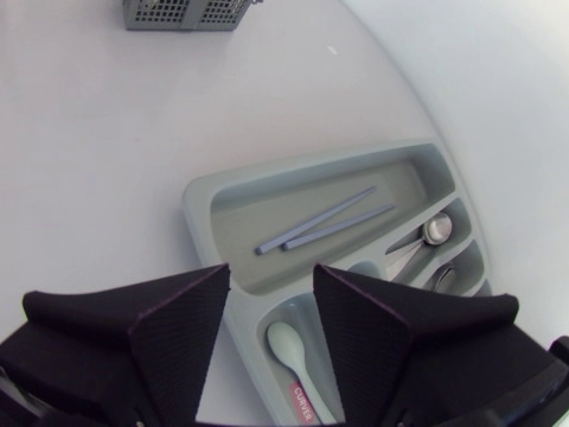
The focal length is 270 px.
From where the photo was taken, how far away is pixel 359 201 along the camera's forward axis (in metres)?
0.28

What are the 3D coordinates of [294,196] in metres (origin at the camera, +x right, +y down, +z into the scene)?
(0.009, -0.015, 0.238)

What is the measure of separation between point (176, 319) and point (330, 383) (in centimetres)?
17.1

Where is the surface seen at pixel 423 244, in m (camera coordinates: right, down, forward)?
(0.183, 0.043, 0.320)

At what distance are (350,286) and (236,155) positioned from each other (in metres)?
0.17

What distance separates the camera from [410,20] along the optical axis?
0.49 meters

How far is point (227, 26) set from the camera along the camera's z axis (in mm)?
257

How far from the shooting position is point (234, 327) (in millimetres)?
143

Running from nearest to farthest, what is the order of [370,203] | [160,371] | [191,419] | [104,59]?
[160,371], [191,419], [104,59], [370,203]

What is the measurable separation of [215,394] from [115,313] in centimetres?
14.0

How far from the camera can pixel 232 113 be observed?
236 mm

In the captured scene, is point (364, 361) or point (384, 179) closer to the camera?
point (364, 361)

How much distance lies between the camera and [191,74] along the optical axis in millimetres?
226

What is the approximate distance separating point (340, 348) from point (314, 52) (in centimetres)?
40.3

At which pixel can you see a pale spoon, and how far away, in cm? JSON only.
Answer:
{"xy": [286, 350], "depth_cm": 18.0}

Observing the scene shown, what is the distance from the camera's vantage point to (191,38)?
242 millimetres

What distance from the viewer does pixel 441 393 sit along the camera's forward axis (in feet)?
0.13
